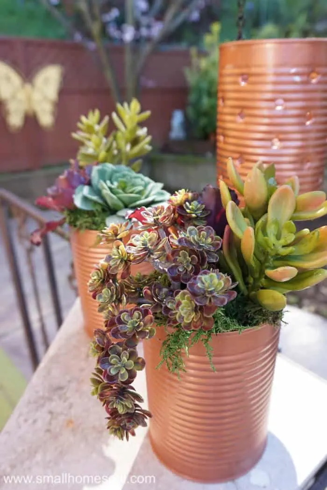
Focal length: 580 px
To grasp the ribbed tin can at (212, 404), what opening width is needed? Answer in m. 0.106 m
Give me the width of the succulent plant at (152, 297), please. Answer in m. 0.089 m
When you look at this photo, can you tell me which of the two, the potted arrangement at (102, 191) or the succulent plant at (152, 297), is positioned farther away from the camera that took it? the potted arrangement
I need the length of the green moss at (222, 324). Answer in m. 0.102 m
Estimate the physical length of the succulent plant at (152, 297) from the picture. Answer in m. 0.178 m
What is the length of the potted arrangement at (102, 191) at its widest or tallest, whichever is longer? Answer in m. 0.241 m
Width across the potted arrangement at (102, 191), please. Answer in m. 0.115 m
